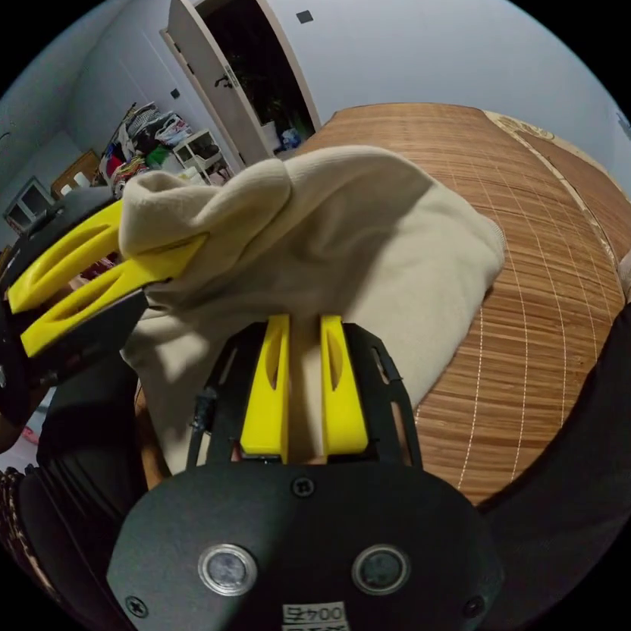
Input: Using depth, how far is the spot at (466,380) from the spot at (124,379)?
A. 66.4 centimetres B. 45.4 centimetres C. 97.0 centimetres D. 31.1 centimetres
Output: B
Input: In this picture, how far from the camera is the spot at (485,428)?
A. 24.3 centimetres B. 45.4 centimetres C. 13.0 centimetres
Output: C
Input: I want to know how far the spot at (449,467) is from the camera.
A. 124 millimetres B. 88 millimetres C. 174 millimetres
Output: A
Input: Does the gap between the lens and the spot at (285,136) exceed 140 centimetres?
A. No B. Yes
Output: B
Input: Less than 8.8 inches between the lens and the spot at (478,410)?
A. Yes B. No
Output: A
